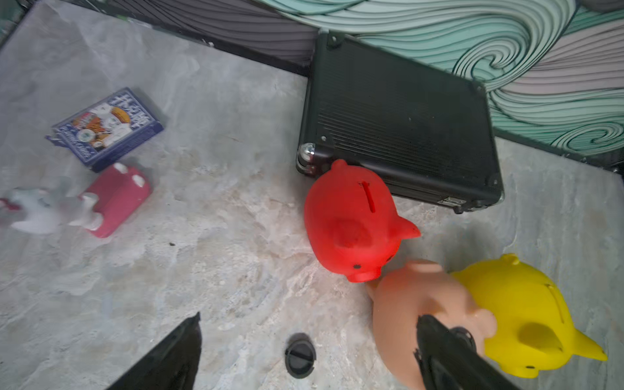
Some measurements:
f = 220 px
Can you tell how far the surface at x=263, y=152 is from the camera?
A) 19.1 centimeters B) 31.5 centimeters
B)
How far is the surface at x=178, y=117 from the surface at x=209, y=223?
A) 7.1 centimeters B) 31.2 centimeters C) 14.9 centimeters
C)
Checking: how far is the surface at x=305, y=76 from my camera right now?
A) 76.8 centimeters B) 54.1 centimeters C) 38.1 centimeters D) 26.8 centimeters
C)
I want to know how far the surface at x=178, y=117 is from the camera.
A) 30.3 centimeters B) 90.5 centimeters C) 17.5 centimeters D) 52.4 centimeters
A)
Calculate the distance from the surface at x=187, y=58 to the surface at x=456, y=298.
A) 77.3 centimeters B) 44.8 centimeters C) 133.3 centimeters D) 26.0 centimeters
B)
